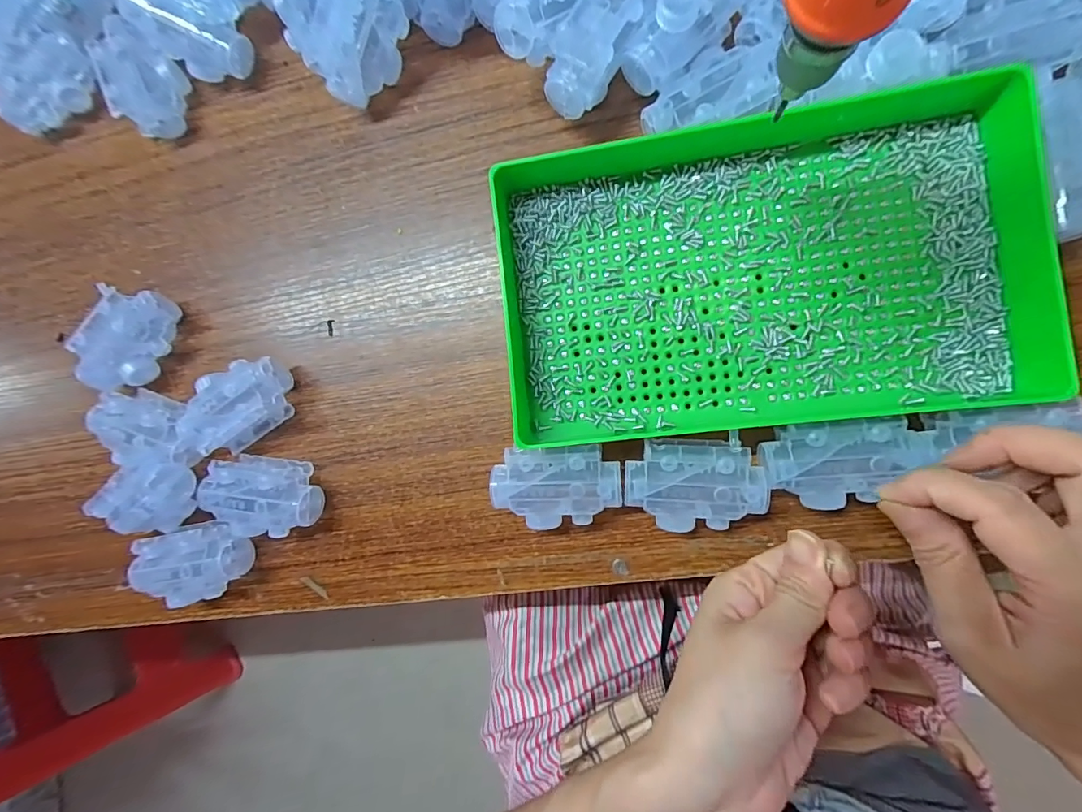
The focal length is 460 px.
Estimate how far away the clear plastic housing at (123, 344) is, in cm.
29.0
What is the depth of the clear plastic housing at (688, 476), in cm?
24.0
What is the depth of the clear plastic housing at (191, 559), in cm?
28.2
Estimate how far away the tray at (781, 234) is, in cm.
23.4
